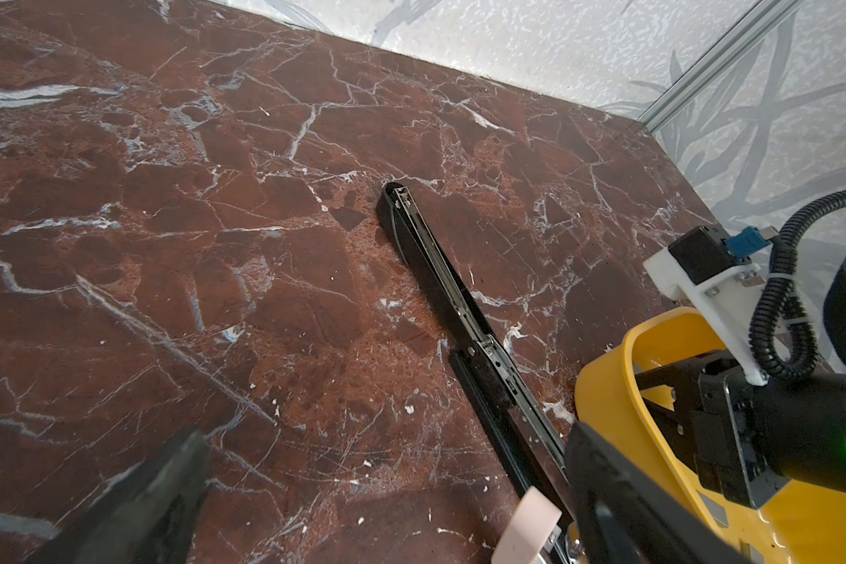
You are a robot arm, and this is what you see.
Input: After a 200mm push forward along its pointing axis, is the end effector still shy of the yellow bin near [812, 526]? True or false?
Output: false
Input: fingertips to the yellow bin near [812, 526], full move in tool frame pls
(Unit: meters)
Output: Go 0.328m to the right, 0.223m down and 0.091m forward.
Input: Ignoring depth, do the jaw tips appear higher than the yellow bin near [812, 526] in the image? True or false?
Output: True.
